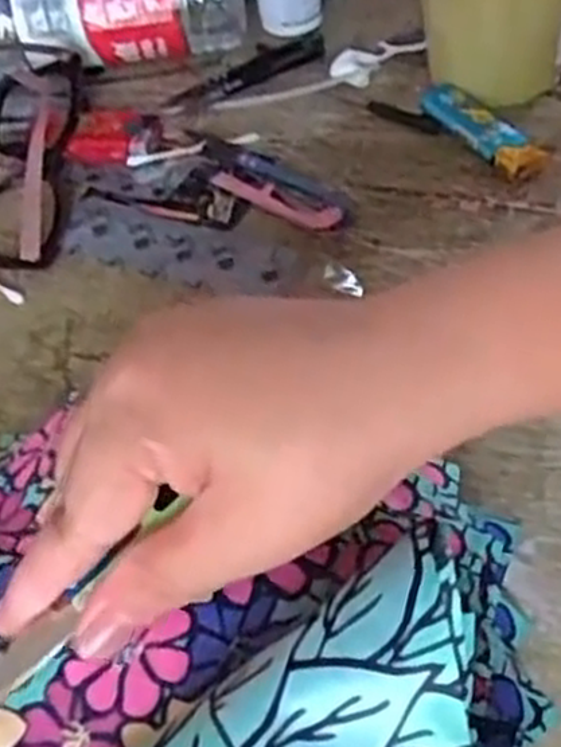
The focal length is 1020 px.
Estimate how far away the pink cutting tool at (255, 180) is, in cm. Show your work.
Opposite edges: (185, 135), (345, 210)
Real span across the view ≈ 9.0 cm
Span in pixels = sqrt((345 - 185)^2 + (210 - 135)^2) = 177 px
Depth = focal length * real span / span in pixels = 1020 * 9.0 / 177 = 51.9 cm
